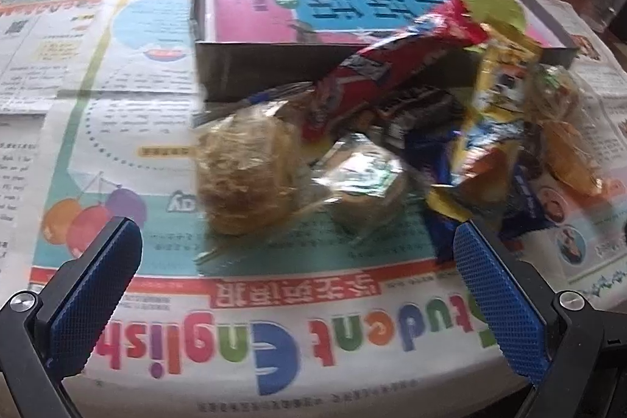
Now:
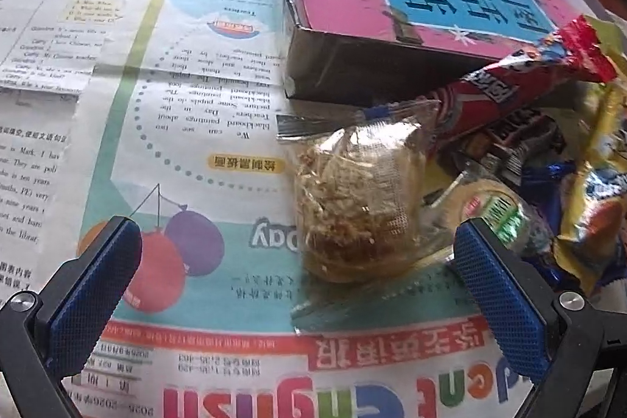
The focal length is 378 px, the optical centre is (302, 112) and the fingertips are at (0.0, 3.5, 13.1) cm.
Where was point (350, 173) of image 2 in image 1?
[230, 142]
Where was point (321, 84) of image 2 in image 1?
[227, 87]
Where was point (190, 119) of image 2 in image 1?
[126, 123]
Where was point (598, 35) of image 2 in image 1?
[469, 5]
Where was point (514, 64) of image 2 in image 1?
[384, 45]
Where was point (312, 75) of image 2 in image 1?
[216, 80]
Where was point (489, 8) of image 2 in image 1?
[399, 9]
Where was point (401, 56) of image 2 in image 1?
[284, 55]
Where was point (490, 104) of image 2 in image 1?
[368, 82]
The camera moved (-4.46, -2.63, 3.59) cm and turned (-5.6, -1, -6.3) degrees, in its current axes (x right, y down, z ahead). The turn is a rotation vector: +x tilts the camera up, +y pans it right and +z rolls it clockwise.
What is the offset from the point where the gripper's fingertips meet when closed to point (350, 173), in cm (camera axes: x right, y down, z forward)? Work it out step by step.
In image 1: (230, 142)
Lens distortion: small
Without the rotation = (230, 142) rotated by (5.6, 1, 6.3) degrees = (236, 97)
Parallax in x = 236 - 350 = -114 px
Pixels from centre = 236 - 302 = -66 px
Depth = (focal length * move right - pixels from centre * move ahead) / parallax = (378 * (-4.46) - (-66) * 3.59) / (-114) = (-1685.88 - (-236.94)) / (-114) = -1448.94 / (-114) = 12.7 cm
Right of the camera = (x - centre x) * depth / focal length = (350 - 302) * 12.7 / 378 = 1.6 cm
Down from the camera = (y - centre y) * depth / focal length = (173 - 112) * 12.7 / 378 = 2.0 cm
From the fingertips = (right, down, depth) - fingertips = (1.6, 2.0, 12.7) - (0.0, 3.5, 13.1) = (1.6, -1.5, -0.4) cm
Would closing now pinch that exact spot? maybe
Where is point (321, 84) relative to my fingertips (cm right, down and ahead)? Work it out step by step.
In image 1: (227, 87)
Lens distortion: small
Without the rotation = (227, 87) rotated by (5.6, 1, 6.3) degrees = (238, 42)
Parallax in x = 238 - 321 = -83 px
Pixels from centre = 238 - 302 = -64 px
Depth = (focal length * move right - pixels from centre * move ahead) / parallax = (378 * (-4.46) - (-64) * 3.59) / (-83) = (-1685.88 - (-229.76)) / (-83) = -1456.12 / (-83) = 17.5 cm
Right of the camera = (x - centre x) * depth / focal length = (321 - 302) * 17.5 / 378 = 0.9 cm
Down from the camera = (y - centre y) * depth / focal length = (84 - 112) * 17.5 / 378 = -1.3 cm
From the fingertips = (right, down, depth) - fingertips = (0.9, -1.3, 17.5) - (0.0, 3.5, 13.1) = (0.9, -4.8, 4.4) cm
Would closing now pinch that exact spot? no
